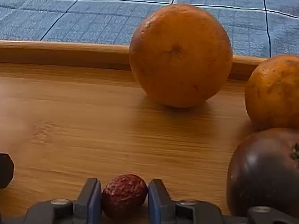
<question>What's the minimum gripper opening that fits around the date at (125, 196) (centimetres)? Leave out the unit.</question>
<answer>2.4</answer>
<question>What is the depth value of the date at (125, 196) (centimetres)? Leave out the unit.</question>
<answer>14.5</answer>
